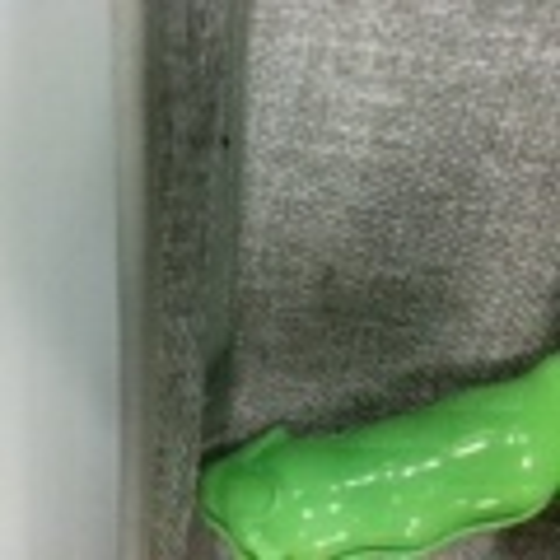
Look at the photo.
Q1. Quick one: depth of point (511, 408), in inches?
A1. About 5.9 inches.

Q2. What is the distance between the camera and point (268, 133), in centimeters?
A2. About 14.6 centimeters.

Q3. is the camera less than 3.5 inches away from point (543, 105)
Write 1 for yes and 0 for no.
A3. 0

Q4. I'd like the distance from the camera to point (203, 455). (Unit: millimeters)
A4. About 173 millimeters.

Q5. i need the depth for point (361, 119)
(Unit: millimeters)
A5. About 144 millimeters.

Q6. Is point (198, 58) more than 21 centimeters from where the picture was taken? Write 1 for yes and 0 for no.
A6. 0

